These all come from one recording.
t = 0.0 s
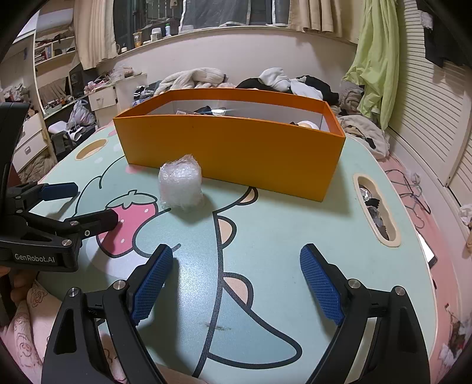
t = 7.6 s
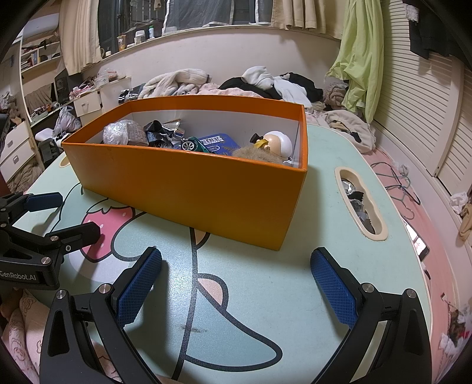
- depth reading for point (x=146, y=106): 0.204 m
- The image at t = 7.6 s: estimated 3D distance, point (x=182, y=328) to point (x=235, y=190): 0.085 m
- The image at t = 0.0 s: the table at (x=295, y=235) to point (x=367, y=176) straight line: 0.138 m
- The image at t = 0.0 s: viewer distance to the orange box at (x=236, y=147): 0.139 m
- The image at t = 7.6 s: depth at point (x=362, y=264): 0.106 m
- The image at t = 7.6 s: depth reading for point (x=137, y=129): 0.160 m
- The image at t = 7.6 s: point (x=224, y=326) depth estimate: 0.083 m
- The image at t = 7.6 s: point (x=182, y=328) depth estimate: 0.080 m
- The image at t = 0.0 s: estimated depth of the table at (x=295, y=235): 0.121 m
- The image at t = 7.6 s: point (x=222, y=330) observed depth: 0.081 m
